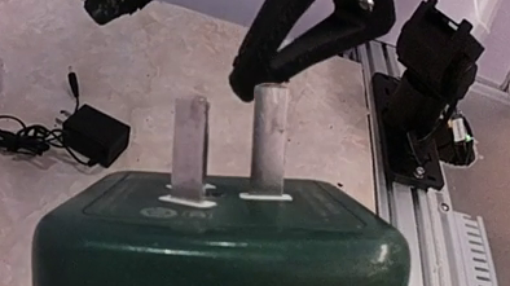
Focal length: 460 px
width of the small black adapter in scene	5.5 cm.
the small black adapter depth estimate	37.1 cm.
